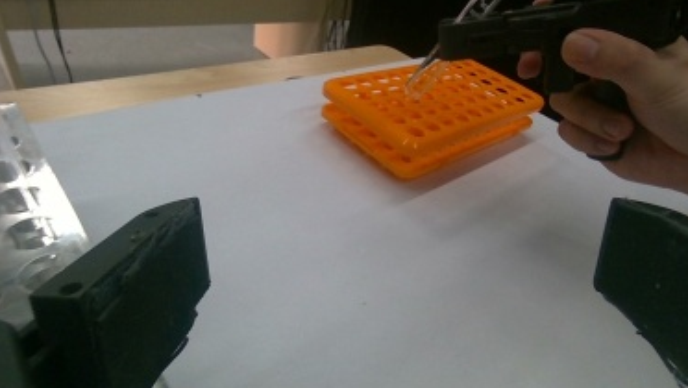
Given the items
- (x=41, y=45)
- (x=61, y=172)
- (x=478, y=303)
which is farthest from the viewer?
(x=41, y=45)

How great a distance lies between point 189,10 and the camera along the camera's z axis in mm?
1501

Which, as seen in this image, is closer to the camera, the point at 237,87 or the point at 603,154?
the point at 603,154

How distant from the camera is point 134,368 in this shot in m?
0.067

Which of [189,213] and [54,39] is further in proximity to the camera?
[54,39]

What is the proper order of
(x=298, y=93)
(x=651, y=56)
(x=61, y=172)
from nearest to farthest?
(x=651, y=56) < (x=61, y=172) < (x=298, y=93)

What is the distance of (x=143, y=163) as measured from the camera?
31.9 cm

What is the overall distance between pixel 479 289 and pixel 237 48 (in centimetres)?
226.4

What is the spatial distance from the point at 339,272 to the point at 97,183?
185 mm

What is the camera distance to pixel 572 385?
23.1 cm

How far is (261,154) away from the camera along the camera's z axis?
358mm

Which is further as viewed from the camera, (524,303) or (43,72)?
(43,72)

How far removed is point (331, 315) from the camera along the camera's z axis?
0.241m

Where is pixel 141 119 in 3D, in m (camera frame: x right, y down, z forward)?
(-0.180, -0.067, 0.366)

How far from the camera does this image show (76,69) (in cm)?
177.4

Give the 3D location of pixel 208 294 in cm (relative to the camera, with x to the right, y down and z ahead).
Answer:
(-8.0, 5.9, 23.7)

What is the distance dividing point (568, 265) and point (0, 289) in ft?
1.143

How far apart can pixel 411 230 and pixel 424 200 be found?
4.4 centimetres

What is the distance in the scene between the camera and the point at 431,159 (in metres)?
0.360

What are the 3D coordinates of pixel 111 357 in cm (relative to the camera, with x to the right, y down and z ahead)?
(-3.5, 2.5, 6.2)

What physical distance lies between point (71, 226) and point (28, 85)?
1537 mm

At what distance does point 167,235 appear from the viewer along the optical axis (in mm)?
77

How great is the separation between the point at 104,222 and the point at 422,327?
0.707 ft
